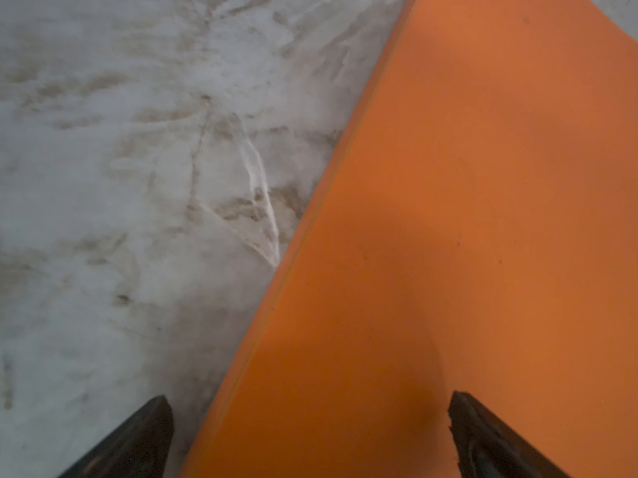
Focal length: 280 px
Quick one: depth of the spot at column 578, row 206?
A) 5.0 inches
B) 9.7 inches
A) 5.0 inches

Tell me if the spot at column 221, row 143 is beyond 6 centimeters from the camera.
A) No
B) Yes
B) Yes

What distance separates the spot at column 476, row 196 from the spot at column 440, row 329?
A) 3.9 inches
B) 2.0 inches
B) 2.0 inches

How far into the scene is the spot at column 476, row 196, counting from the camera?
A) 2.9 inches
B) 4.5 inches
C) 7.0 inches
B) 4.5 inches

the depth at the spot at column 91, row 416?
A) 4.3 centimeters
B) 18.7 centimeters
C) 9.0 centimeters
C) 9.0 centimeters

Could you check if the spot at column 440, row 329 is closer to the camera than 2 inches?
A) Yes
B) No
B) No

